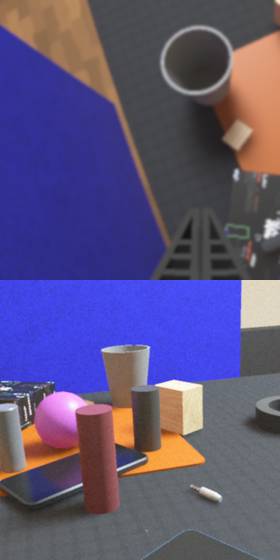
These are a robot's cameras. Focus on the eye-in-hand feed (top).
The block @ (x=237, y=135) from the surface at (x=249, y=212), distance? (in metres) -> It comes to 0.095 m.
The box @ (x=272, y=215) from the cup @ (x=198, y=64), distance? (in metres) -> It comes to 0.202 m.
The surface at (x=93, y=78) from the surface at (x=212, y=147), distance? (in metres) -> It comes to 1.066 m.
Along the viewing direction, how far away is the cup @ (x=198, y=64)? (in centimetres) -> Roughly 46.5 cm.
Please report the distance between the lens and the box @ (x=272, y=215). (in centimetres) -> The camera is 38.1 cm from the box @ (x=272, y=215).
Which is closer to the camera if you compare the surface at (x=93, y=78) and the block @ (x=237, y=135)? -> That would be the block @ (x=237, y=135).
